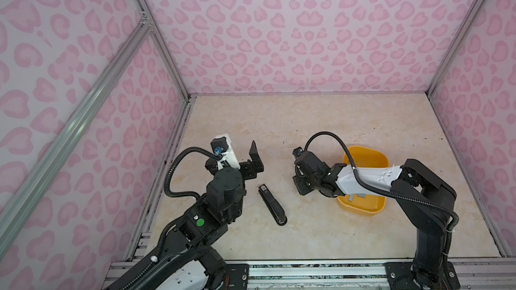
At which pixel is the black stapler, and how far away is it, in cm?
(276, 209), 85.8 cm
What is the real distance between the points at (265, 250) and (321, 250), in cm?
17.6
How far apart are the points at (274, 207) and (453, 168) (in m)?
0.70
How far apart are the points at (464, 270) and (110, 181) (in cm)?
110.1
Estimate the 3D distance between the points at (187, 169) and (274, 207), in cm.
38.3
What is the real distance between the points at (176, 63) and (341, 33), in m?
0.72
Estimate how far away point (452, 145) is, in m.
1.10
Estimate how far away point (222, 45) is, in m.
1.07
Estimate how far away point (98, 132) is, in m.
0.74
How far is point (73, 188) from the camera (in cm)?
65.9
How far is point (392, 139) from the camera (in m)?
1.07
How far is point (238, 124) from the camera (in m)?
1.12
